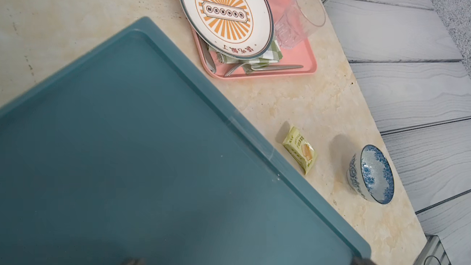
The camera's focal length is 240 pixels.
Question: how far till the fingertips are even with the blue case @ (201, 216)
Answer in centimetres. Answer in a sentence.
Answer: Along the tool axis, the blue case sits beyond the tool tip by 2.2 centimeters.

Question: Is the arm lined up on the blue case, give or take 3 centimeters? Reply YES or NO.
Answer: YES

